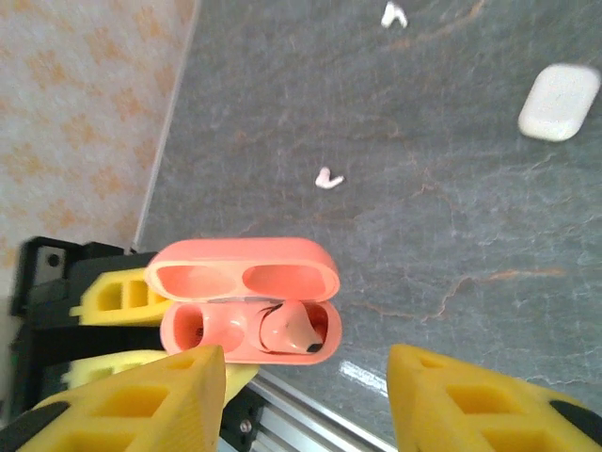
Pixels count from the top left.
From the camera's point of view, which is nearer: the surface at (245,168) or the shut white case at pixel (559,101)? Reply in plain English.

The shut white case at pixel (559,101) is closer to the camera.

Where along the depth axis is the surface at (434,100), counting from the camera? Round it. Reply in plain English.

0.37 m.

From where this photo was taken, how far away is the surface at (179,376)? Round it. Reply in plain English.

Close to 0.07 m.

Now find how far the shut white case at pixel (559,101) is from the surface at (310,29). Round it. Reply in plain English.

Just about 0.30 m.

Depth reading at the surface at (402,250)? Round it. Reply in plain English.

0.37 m from the camera.

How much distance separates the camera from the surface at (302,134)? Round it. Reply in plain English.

0.45 m or so.

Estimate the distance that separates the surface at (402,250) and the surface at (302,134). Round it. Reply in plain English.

I'd say 0.19 m.

